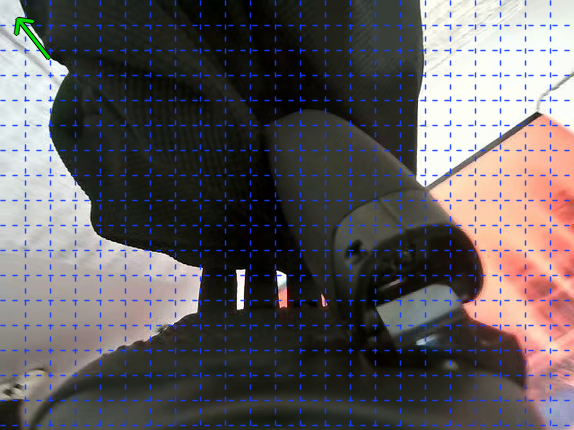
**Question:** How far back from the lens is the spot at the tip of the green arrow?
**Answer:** 54.8 centimeters.

